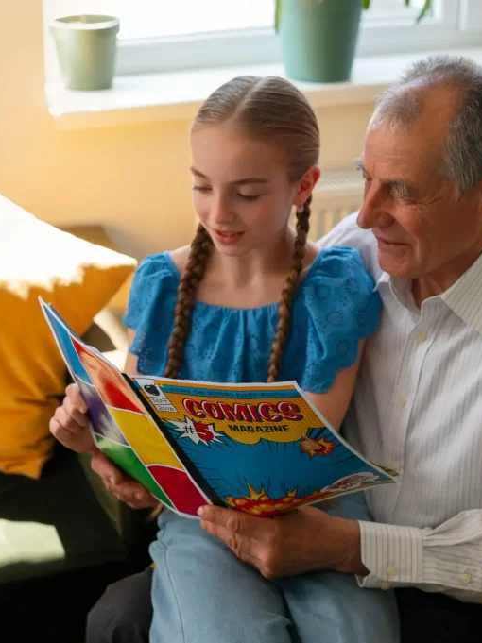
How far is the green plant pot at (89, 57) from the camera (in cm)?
226.8
